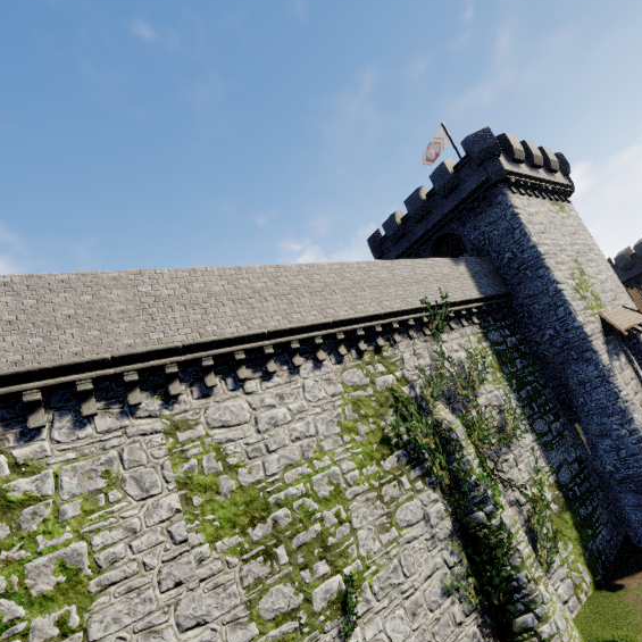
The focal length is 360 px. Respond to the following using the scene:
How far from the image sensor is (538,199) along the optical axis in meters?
22.9

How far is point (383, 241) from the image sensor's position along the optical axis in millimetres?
28121

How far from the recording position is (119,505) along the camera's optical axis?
8.70 m

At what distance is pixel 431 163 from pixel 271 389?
894 inches

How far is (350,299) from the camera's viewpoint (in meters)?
14.5

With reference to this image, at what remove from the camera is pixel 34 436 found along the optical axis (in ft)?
28.0

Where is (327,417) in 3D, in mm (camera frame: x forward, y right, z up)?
(12324, 251, -3301)

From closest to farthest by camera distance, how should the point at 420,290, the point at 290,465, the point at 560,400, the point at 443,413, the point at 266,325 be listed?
the point at 290,465, the point at 266,325, the point at 443,413, the point at 420,290, the point at 560,400

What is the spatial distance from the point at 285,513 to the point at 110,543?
169 inches

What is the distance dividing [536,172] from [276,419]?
23.5 metres

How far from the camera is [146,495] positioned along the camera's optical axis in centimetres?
901

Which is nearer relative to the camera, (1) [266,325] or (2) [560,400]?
(1) [266,325]

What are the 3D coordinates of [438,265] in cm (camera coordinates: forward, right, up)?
(1860, 607, 286)

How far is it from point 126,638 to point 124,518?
2321 millimetres

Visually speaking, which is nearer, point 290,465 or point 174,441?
point 174,441

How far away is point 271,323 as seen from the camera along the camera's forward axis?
12257 millimetres

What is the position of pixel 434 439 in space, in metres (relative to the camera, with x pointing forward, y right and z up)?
(14.13, 4.52, -4.69)

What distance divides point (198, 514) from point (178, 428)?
7.32 ft

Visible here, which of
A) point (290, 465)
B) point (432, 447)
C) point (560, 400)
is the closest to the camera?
point (290, 465)

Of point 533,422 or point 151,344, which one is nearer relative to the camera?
point 151,344

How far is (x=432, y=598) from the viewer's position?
446 inches

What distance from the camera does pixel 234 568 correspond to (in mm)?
9208

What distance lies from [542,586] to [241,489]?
439 inches
